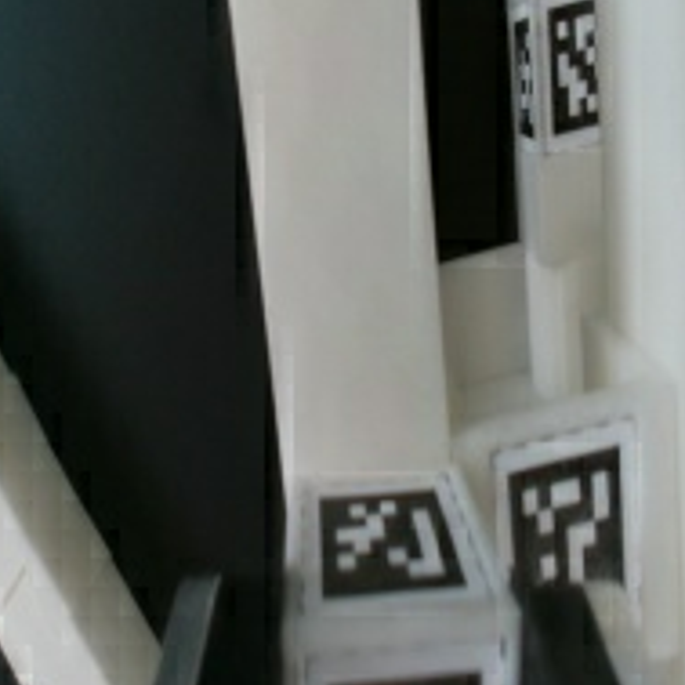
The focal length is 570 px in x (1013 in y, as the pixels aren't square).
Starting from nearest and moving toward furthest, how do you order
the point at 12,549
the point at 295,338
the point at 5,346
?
1. the point at 295,338
2. the point at 12,549
3. the point at 5,346

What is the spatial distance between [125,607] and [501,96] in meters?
0.169

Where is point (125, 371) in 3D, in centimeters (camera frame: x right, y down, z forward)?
(-7.9, 0.6, 21.2)

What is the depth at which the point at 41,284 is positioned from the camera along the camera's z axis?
21.0cm

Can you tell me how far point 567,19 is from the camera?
0.533ft

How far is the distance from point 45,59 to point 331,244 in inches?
5.14

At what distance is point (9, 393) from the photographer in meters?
0.208

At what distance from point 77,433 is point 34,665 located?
4.8 cm

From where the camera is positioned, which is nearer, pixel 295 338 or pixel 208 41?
pixel 295 338

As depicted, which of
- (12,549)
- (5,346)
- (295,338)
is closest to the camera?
(295,338)

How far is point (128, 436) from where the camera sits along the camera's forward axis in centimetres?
21.4

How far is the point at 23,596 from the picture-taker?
0.186 meters

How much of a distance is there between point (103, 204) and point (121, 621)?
83mm

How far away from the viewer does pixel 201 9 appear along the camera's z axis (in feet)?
0.658

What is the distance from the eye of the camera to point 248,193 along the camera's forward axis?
0.205 m

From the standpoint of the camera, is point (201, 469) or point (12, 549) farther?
point (201, 469)

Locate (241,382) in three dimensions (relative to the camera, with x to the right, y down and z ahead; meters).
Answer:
(-0.037, 0.008, 0.211)

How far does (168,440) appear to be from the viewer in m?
0.214

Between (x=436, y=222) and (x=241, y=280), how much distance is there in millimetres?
72

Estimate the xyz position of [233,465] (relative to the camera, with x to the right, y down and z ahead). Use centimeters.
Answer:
(-4.0, 2.6, 21.3)

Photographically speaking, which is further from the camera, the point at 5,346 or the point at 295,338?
the point at 5,346

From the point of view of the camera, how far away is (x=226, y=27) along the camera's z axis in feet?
0.659
